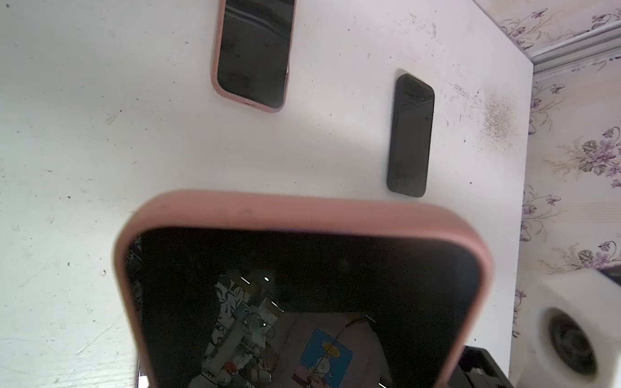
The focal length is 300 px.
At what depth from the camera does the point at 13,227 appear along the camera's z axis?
19.8 cm

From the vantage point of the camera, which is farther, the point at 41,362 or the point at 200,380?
the point at 41,362

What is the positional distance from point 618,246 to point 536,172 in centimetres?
20.1

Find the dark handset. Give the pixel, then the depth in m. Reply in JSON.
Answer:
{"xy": [411, 135], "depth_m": 0.442}

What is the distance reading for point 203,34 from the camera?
0.282 metres

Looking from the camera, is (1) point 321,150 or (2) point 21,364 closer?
(2) point 21,364

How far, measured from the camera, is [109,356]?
225 millimetres

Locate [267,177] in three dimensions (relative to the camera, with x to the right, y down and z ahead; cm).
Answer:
(-4.5, -1.5, 31.4)

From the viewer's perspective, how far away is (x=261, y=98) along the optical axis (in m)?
0.303

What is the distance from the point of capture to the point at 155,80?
0.841 ft

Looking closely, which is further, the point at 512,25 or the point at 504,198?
the point at 512,25

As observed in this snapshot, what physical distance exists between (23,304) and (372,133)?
378 millimetres

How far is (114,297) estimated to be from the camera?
0.229 m

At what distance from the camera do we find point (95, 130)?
0.230 meters

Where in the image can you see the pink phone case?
[290, 209]

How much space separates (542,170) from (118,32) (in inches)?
32.93

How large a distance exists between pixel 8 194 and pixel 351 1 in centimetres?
38.7

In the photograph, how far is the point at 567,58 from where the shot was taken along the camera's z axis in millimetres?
718

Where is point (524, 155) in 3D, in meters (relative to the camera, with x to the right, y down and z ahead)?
(0.450, -0.072, 0.680)

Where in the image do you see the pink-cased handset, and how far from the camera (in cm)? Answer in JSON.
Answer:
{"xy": [255, 31], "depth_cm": 30.2}
